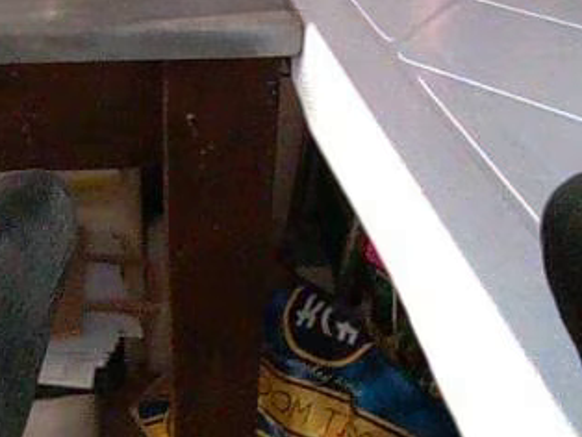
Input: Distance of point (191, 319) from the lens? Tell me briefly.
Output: Roughly 0.472 metres.
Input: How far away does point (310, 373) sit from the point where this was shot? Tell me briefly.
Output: About 0.843 metres from the camera.
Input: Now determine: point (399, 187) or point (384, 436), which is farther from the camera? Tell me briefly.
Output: Point (384, 436) is further.
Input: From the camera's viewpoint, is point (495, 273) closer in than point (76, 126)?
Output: Yes
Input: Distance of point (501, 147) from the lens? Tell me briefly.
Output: 0.267 metres, roughly.
